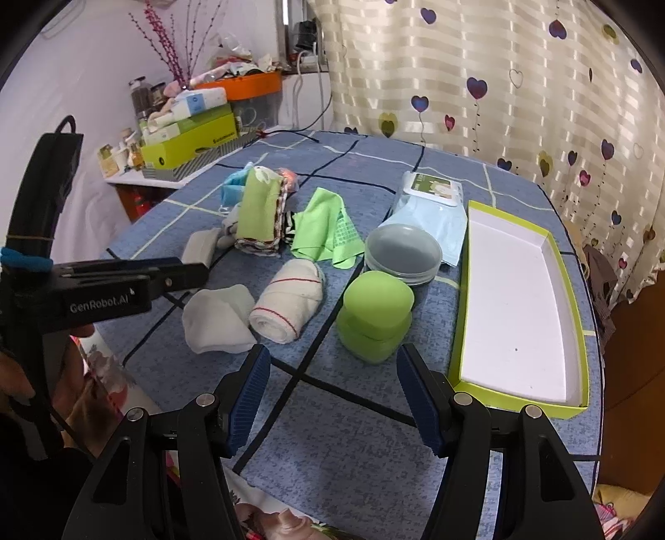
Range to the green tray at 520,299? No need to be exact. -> 10 in or so.
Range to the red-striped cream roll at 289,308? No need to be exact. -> 8 in or so.
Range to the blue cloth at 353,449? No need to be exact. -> 6 in or so.
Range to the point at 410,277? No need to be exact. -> 8 in or so.
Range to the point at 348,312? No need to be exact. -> 7 in or so.
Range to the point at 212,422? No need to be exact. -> 3 in or so.
